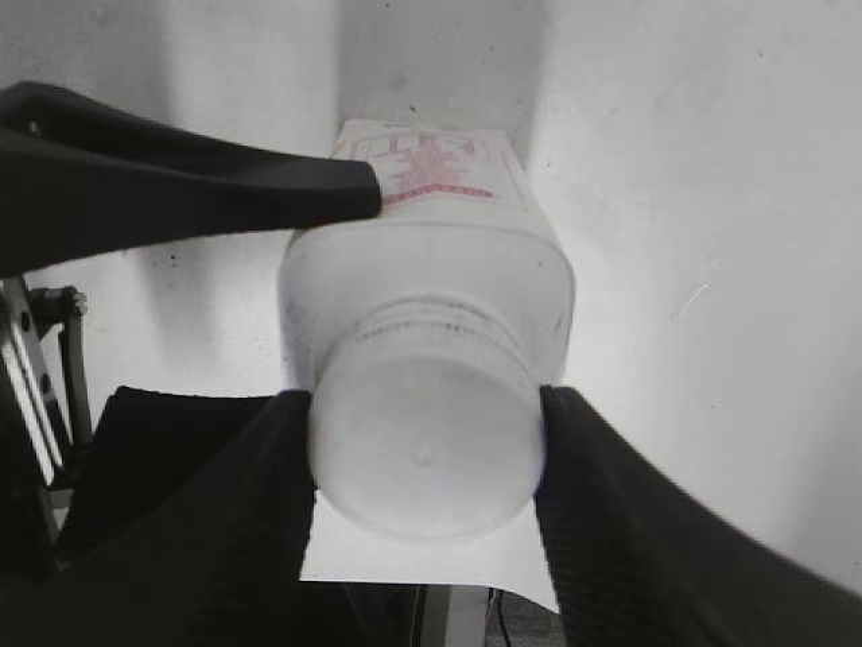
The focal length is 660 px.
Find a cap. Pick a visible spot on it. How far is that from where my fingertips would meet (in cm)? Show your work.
Where the fingertips would meet: at (427, 438), depth ≈ 12.1 cm
Cap: at (424, 452), depth ≈ 10.2 cm
Forward = object depth - fingertip depth = 10.2 - 12.1 = -1.9 cm
Right of the fingertips ≈ 0.0 cm
Down from the fingertips ≈ -0.2 cm
Distance = √(forward² + right² + down²) = √((-1.9)² + 0.0² + (-0.2)²) = 1.9 cm
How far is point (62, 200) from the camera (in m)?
0.11
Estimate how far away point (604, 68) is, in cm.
18.6
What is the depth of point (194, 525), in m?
0.08
